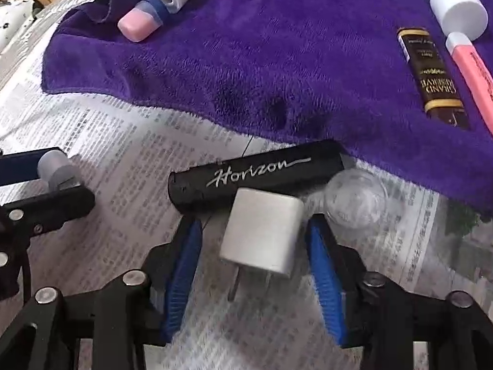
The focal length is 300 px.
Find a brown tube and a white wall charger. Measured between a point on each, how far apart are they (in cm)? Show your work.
Brown tube: at (435, 78), depth ≈ 13.9 cm
White wall charger: at (263, 235), depth ≈ 10.7 cm
Difference across the image ≈ 11.6 cm
Depth difference = 13.9 − 10.7 = 3.2 cm
Distance = √(difference across the image² + depth difference²) = √(11.6² + 3.2²) = 12.0 cm
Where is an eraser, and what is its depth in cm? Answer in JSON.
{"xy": [160, 7], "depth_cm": 20.1}
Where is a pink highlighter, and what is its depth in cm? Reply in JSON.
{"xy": [481, 91], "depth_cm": 13.0}
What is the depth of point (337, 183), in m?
0.132
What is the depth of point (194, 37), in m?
0.200
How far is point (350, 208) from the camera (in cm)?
12.8
